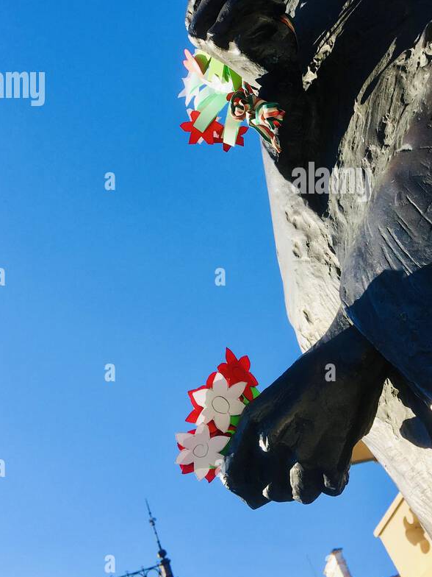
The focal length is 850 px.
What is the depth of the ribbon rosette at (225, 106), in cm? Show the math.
Edge pixels: (180, 125), (281, 125)
True size ≈ 27.6 cm
Size in pixels = 281 - 180 = 101 px
Depth = focal length · true size / size in pixels = 850 · 27.6 / 101 = 232.3 cm
